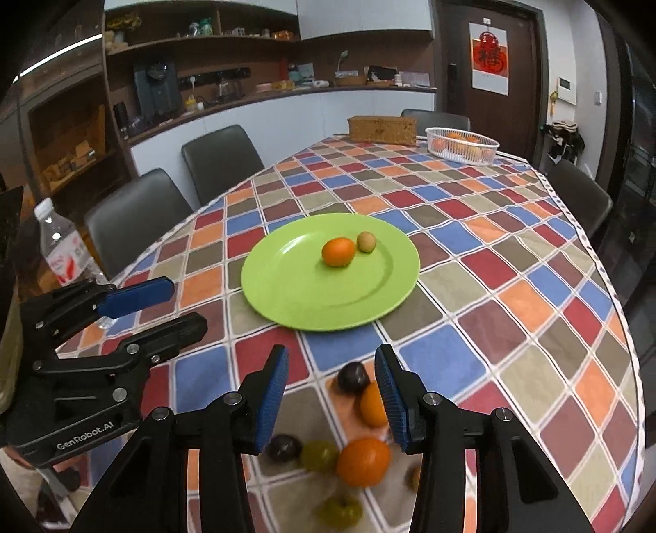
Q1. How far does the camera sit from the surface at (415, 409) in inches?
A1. 2.9 inches

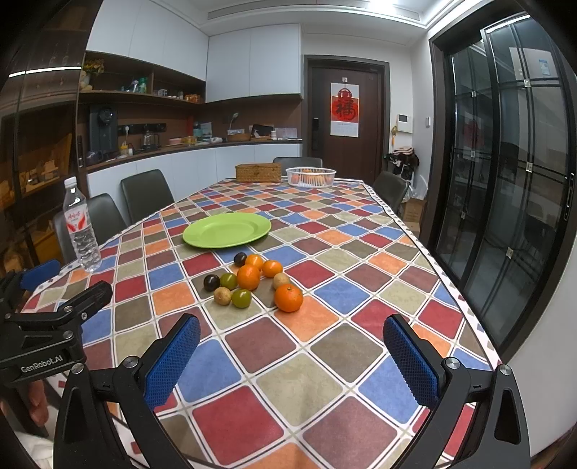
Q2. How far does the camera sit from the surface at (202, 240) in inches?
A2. 19.5 inches

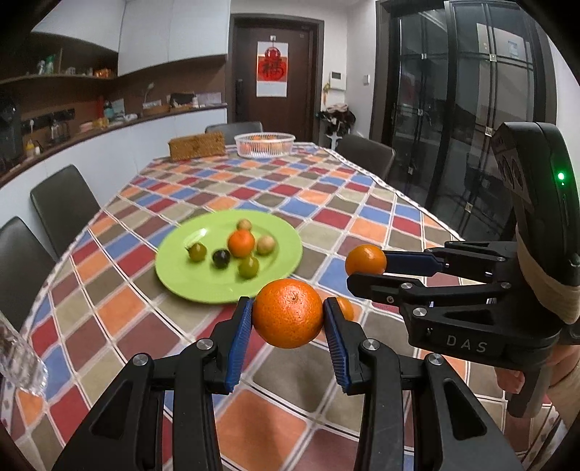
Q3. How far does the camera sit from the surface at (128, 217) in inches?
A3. 17.1 inches

